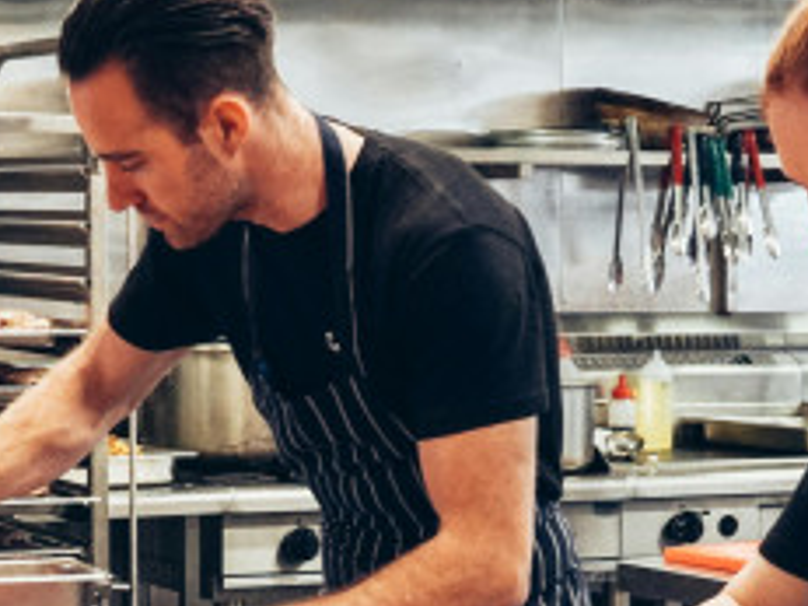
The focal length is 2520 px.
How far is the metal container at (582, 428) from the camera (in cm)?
573.4
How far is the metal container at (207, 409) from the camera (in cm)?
560.5
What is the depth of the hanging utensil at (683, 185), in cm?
645.5
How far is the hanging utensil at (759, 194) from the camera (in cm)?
635.2
